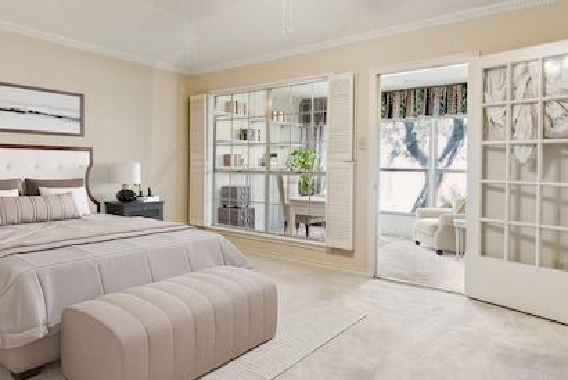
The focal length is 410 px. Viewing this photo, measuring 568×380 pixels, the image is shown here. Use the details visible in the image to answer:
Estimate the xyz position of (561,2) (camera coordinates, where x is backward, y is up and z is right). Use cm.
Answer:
(-359, 155, 225)

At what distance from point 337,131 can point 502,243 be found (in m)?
1.89

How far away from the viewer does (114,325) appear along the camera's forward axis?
1889 millimetres

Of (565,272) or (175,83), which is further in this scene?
(175,83)

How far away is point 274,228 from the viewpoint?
231 inches

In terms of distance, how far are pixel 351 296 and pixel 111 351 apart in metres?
2.49

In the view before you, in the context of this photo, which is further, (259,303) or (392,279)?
(392,279)

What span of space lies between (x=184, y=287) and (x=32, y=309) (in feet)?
2.66

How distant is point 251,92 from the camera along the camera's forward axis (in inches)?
222

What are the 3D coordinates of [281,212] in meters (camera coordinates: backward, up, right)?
(-5.73, -0.30, -0.06)

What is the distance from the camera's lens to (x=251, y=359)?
2558 mm

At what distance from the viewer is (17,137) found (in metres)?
3.99

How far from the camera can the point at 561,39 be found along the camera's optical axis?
3590mm

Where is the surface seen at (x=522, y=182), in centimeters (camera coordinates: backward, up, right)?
(-372, 8, 196)

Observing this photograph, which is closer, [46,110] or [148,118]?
[46,110]

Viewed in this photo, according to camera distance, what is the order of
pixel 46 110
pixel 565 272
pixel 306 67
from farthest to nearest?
pixel 306 67
pixel 46 110
pixel 565 272

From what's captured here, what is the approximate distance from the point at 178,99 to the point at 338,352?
4384mm

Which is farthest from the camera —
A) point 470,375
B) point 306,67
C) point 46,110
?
point 306,67

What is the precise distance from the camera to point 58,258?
91.7 inches

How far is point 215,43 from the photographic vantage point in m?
5.01

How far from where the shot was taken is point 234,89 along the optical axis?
5572mm

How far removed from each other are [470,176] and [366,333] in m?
1.83

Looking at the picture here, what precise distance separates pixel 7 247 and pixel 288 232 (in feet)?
12.1
